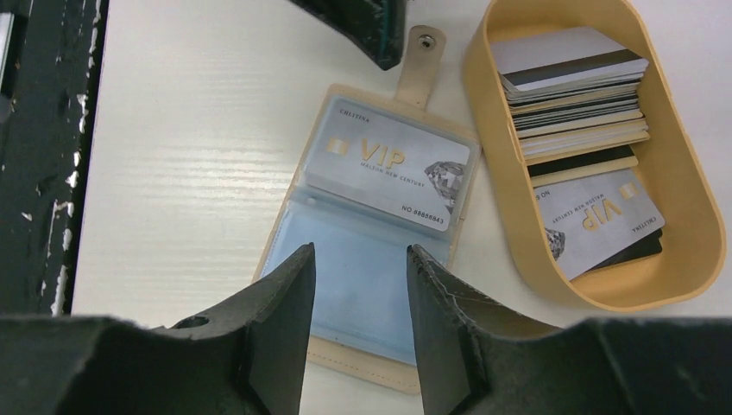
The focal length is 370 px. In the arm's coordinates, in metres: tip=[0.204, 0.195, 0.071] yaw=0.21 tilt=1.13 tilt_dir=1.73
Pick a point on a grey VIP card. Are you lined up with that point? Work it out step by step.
Grey VIP card: at (385, 162)
Going straight down, the gripper lands at: (349, 264)
Gap right in the picture: about 0.020 m
Gap up in the picture: about 0.059 m
Picture right, in the arm's axes = (cos(yaw), sin(yaw)) = (cos(0.21), sin(0.21)) = (0.978, 0.208)
Picture up, in the arm's axes = (-sin(yaw), cos(yaw)) = (-0.208, 0.978)
Move = gap right * picture right + gap up * picture up = 0.020 * (0.978, 0.208) + 0.059 * (-0.208, 0.978) = (0.007, 0.062) m
New position = tip + move = (0.204, 0.195) + (0.007, 0.062) = (0.211, 0.257) m
Distance to move = sqrt(0.007^2 + 0.062^2) = 0.062 m
Lined up (within 0.02 m)? 0.062 >= 0.02, so no
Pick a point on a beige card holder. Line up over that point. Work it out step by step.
Beige card holder: at (377, 369)
Going straight down, the gripper lands at: (349, 264)
Gap right in the picture: about 0.016 m
Gap up in the picture: about -0.056 m
Picture right, in the arm's axes = (cos(yaw), sin(yaw)) = (cos(0.21), sin(0.21)) = (0.978, 0.208)
Picture up, in the arm's axes = (-sin(yaw), cos(yaw)) = (-0.208, 0.978)
Move = gap right * picture right + gap up * picture up = 0.016 * (0.978, 0.208) + (-0.056) * (-0.208, 0.978) = (0.027, -0.051) m
New position = tip + move = (0.204, 0.195) + (0.027, -0.051) = (0.231, 0.144) m
Distance to move = sqrt(0.027^2 + (-0.051)^2) = 0.058 m
Lined up before moving (within 0.02 m)? 0.058 >= 0.02, so no
